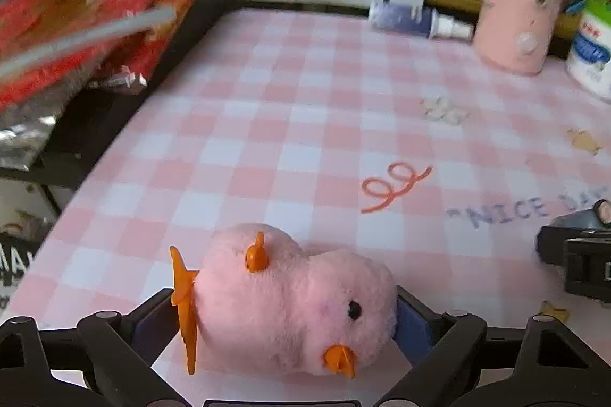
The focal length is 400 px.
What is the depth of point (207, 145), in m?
0.278
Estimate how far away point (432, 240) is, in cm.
21.8
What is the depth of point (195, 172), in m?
0.259
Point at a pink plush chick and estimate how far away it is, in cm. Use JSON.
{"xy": [269, 307], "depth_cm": 11.9}
